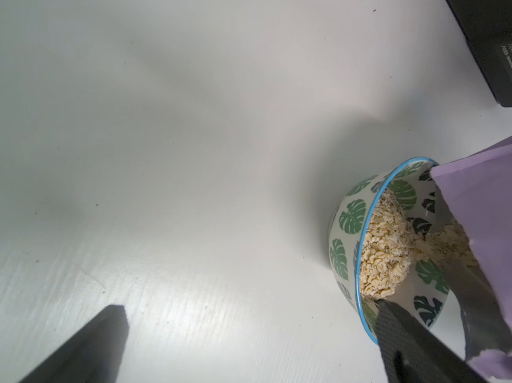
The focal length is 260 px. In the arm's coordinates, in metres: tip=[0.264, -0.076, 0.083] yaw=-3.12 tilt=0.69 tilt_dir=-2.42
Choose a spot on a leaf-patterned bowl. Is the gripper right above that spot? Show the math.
Leaf-patterned bowl: at (422, 292)
Spot straight below the gripper: (187, 252)
Error right in the picture ≈ 0.171 m
Error up in the picture ≈ -0.049 m
Picture right, in the arm's axes = (cos(yaw), sin(yaw)) = (cos(-3.12), sin(-3.12)) = (-1.000, -0.022)
Picture up, in the arm's axes = (-sin(yaw), cos(yaw)) = (0.022, -1.000)
Move = error right × picture right + error up × picture up = 0.171 × (-1.000, -0.022) + (-0.049) × (0.022, -1.000) = (-0.172, 0.045) m
Target = tip + move = (0.264, -0.076) + (-0.172, 0.045) = (0.092, -0.031) m
Length of the move = √((-0.172)² + 0.045²) = 0.178 m
Lined up (within 0.02 m)? 0.178 ≥ 0.02, so no
